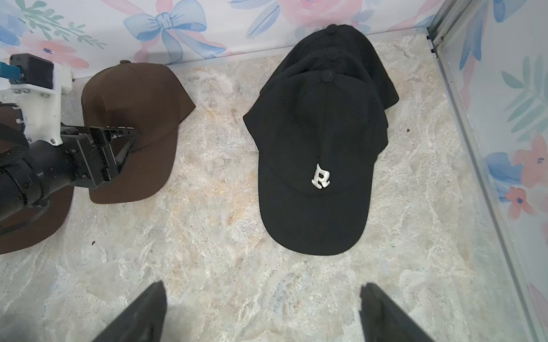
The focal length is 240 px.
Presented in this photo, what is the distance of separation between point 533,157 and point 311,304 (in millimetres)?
372

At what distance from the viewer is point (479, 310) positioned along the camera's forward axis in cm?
34.0

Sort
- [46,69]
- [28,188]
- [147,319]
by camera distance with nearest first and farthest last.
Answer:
[147,319]
[28,188]
[46,69]

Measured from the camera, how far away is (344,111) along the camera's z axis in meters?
0.29

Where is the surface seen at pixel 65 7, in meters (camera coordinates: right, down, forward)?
(-0.336, -0.247, 0.364)

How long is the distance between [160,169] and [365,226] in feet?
1.13

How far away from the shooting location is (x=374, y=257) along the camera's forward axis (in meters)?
0.36

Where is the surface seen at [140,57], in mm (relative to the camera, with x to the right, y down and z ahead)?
(-274, -217, 473)

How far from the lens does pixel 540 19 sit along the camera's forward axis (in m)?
0.31

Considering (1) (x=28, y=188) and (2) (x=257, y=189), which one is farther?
(2) (x=257, y=189)

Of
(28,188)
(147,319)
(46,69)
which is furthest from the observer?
(46,69)

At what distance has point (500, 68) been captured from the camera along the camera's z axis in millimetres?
379

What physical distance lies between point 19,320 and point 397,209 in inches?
24.04

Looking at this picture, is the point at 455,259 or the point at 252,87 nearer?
the point at 455,259

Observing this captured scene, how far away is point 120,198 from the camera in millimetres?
378

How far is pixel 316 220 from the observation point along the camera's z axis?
35.8 centimetres

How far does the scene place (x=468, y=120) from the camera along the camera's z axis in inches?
17.85

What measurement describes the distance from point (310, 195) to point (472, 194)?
0.830 ft

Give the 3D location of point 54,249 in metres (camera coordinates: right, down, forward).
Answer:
(-0.370, 0.122, 0.396)

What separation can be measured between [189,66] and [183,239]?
319mm

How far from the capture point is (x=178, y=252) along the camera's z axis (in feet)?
1.26

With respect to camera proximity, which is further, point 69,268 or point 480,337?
point 69,268

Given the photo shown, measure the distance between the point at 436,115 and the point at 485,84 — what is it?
0.09 metres
